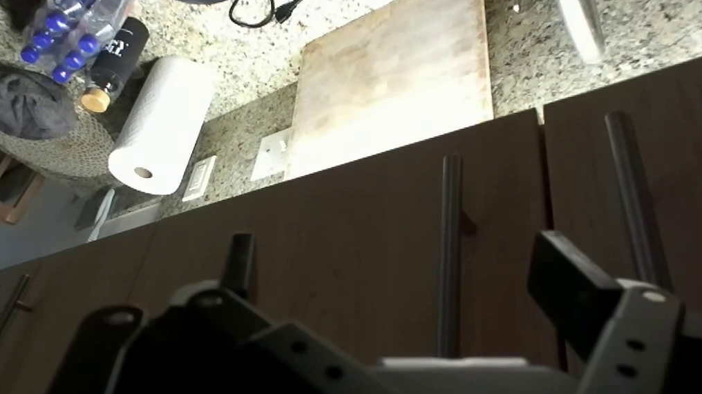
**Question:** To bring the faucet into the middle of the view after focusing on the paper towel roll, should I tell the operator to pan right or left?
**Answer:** right

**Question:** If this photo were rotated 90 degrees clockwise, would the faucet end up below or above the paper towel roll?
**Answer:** below

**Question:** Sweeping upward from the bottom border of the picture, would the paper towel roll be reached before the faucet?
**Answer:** yes

